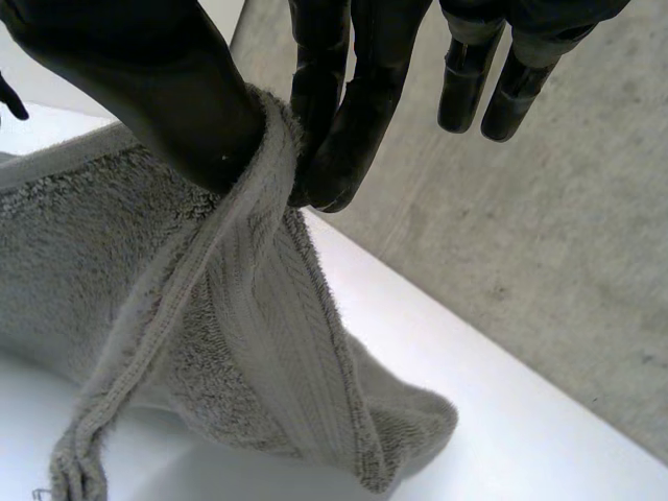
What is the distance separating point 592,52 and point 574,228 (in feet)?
0.791

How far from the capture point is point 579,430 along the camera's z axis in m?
0.523

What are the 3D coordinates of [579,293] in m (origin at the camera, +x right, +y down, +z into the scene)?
(0.355, 0.067, 0.581)

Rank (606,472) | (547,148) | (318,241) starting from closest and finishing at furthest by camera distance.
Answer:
(606,472), (547,148), (318,241)

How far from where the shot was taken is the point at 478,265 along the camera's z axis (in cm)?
66.1

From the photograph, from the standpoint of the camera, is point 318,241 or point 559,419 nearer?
point 559,419

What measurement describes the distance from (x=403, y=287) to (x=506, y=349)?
18.6cm

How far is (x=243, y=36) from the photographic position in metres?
0.934

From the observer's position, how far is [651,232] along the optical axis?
1.743 ft

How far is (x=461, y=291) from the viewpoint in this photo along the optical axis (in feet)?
2.224

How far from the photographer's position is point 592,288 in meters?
0.572

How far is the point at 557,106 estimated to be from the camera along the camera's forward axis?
0.586 m

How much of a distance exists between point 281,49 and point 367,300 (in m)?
0.596

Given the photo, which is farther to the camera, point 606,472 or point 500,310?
point 500,310

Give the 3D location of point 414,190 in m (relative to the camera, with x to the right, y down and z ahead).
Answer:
(0.147, -0.099, 0.717)

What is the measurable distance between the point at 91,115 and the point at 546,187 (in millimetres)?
838

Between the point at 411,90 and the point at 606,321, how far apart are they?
47.0 cm

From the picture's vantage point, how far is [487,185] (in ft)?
2.123

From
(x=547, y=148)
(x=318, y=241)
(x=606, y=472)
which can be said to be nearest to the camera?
(x=606, y=472)

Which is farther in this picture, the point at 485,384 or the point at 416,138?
the point at 416,138

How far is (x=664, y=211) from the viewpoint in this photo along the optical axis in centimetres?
52.3

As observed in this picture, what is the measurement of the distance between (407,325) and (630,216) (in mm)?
330

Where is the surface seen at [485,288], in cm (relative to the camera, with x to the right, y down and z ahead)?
(24.8, 6.6, 65.6)
